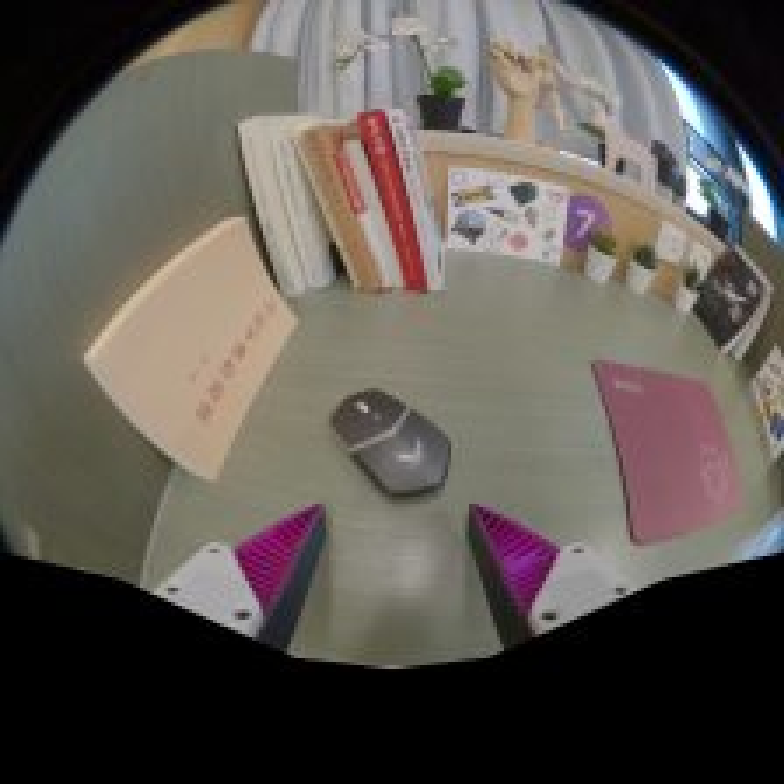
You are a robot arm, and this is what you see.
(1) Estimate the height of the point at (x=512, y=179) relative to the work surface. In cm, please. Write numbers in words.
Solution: Fourteen centimetres
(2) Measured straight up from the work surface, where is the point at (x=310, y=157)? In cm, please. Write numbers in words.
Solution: Nineteen centimetres
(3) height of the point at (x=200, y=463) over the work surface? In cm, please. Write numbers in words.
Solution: Two centimetres
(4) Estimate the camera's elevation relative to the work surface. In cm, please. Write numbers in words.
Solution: Twenty-two centimetres
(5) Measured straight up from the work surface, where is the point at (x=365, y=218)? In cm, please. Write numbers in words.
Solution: Ten centimetres
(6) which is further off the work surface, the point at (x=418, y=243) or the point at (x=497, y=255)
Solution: The point at (x=418, y=243)
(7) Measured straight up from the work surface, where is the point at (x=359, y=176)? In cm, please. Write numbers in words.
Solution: Sixteen centimetres
